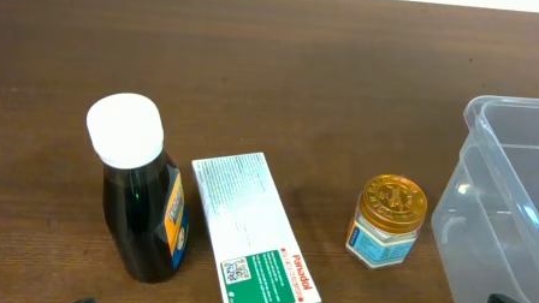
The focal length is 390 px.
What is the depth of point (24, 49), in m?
0.392
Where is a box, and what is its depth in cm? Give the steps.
Pixel: (272, 299)
Edge pixels: (213, 251), (292, 234)
Apparent size = √((292 - 213)² + (251 - 234)²) = 81 px
True size ≈ 4.7 cm
Depth = focal length × true size / apparent size = 390 × 4.7 / 81 = 22.6 cm
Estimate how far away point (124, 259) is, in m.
0.219
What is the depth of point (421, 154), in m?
0.342
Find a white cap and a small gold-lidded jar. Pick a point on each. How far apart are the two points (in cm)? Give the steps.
White cap: at (124, 126), depth ≈ 17.0 cm
Small gold-lidded jar: at (384, 229), depth ≈ 22.8 cm
Offset in the image plane ≈ 13.7 cm
Depth offset = 22.8 - 17.0 = 5.8 cm
Total distance = √(offset in the image plane² + depth offset²) = √(13.7² + 5.8²) = 14.9 cm
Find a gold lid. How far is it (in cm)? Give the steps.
Pixel: (392, 201)
Edge pixels: (362, 193), (425, 214)
Apparent size = √((425 - 362)² + (214 - 193)²) = 66 px
True size ≈ 3.8 cm
Depth = focal length × true size / apparent size = 390 × 3.8 / 66 = 22.5 cm
